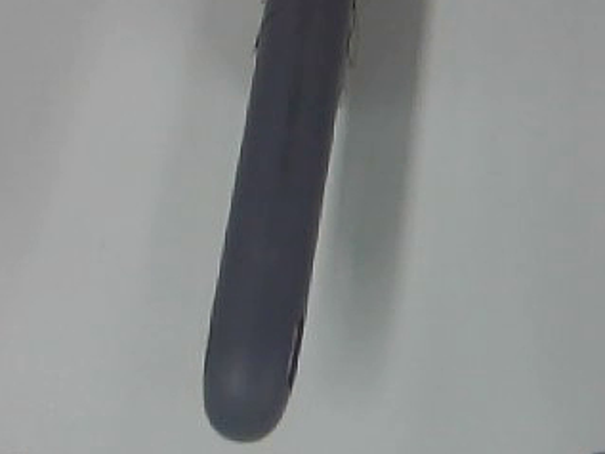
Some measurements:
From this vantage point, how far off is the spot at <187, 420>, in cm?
about 40.0 cm
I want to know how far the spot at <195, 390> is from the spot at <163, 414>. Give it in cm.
about 1.7 cm
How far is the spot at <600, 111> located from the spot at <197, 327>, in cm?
about 19.8 cm
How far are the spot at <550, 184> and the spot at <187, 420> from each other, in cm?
about 18.6 cm
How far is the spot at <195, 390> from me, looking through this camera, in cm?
about 40.1 cm
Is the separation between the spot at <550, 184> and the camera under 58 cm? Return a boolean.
true
